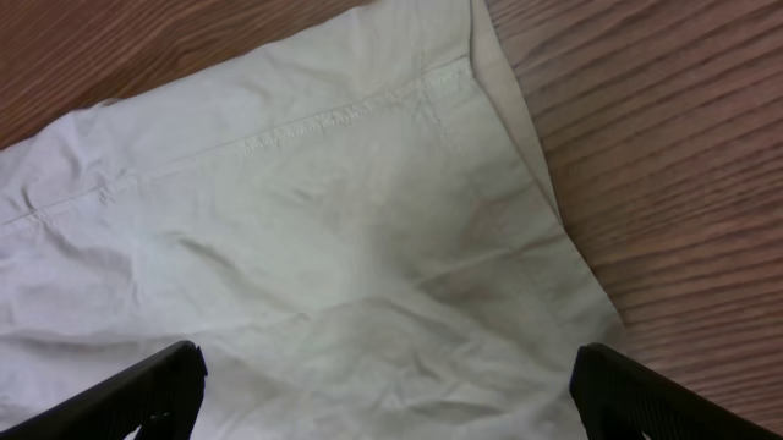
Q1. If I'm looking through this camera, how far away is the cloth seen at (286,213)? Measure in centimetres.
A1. approx. 23.8 cm

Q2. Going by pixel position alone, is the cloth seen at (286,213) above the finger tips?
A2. yes

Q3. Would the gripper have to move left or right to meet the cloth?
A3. left

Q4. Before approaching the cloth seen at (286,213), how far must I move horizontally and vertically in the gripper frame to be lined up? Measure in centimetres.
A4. 6.1 cm to the left, then 2.5 cm down

